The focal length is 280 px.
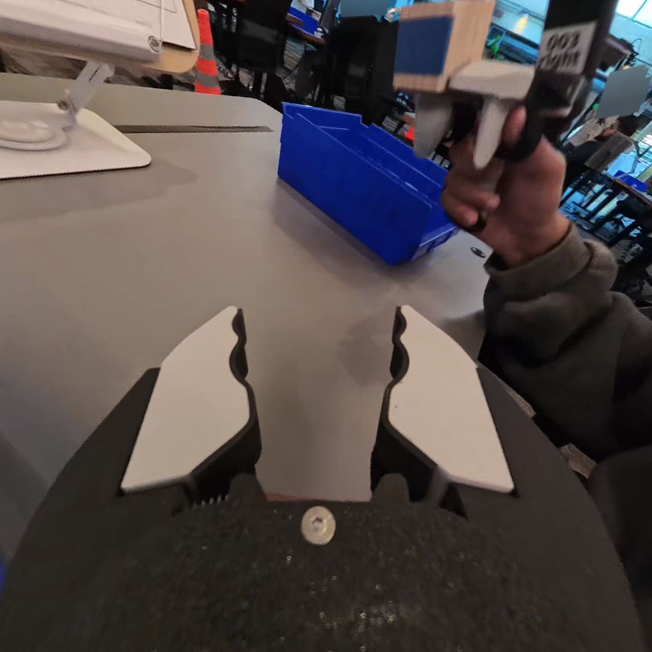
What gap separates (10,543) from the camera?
13.2 cm

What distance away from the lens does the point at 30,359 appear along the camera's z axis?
0.185 meters

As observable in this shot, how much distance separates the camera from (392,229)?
399 millimetres

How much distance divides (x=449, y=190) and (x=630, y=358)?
26.7 centimetres

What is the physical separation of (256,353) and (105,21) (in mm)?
331

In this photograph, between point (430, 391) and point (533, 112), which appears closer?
point (430, 391)

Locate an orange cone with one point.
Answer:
(206, 58)

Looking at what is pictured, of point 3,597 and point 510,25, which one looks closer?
point 3,597

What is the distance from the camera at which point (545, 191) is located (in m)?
0.247

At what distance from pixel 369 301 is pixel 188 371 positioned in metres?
0.287

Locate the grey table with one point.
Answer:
(167, 264)

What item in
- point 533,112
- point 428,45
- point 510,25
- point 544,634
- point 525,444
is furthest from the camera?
point 510,25

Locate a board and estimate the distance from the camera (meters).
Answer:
(114, 150), 0.368 meters

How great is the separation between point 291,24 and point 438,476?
3758 millimetres

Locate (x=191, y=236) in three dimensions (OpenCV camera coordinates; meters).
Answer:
(-0.151, -0.101, 0.319)

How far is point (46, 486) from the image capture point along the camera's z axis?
14.9 cm

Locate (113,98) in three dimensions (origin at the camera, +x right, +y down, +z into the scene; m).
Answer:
(-0.356, -0.378, 0.472)

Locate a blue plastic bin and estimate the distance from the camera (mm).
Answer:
[354, 187], 405 mm

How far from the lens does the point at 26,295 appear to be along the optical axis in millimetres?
211

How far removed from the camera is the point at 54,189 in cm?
29.2

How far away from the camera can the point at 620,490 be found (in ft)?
0.842
